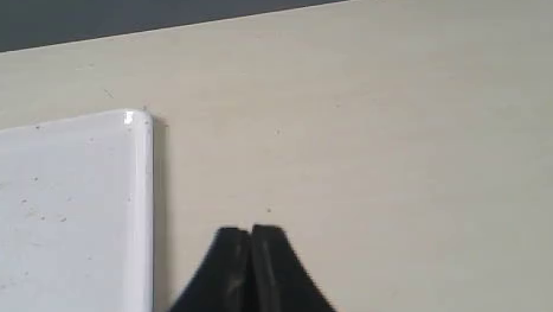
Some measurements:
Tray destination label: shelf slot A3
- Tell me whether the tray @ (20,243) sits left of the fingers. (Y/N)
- Y
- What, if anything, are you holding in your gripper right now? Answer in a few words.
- Nothing, it looks empty.
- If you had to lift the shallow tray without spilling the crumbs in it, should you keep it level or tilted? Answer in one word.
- Level
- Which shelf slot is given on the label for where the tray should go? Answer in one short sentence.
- The tray should go in shelf slot A3.
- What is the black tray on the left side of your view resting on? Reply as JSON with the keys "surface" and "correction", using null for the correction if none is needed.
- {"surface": "a pale, light-coloured tabletop", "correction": "the tray is white, not black"}
